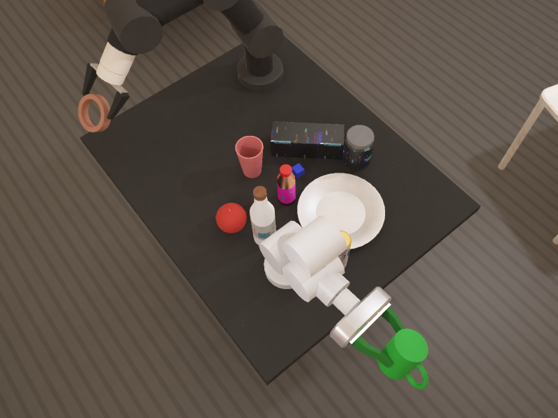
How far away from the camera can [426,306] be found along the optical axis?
6.290 feet

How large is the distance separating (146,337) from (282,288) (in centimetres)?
83.9

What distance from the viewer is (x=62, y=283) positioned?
2002mm

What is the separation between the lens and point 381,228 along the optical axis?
4.362 ft

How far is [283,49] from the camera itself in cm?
167.5

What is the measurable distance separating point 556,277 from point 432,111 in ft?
2.919

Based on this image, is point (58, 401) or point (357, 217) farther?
point (58, 401)

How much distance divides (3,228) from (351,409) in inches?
61.42

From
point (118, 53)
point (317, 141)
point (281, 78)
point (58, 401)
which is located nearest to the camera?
point (118, 53)

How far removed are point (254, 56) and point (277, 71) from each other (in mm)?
138

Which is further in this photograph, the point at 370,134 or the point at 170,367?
the point at 170,367

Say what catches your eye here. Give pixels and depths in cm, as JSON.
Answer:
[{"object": "cup", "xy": [250, 150], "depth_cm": 141.3}, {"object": "box", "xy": [307, 140], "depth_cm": 140.8}, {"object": "bottle", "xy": [261, 216], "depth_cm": 120.1}]

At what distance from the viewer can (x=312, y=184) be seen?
4.594ft

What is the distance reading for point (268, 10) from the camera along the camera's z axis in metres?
2.715

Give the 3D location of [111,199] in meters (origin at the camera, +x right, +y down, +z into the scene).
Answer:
(-0.712, -0.040, 2.179)

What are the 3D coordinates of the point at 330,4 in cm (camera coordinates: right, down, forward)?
(27.5, -108.5, 272.2)

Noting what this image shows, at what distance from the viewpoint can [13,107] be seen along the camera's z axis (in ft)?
8.003

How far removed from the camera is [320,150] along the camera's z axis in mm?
1426
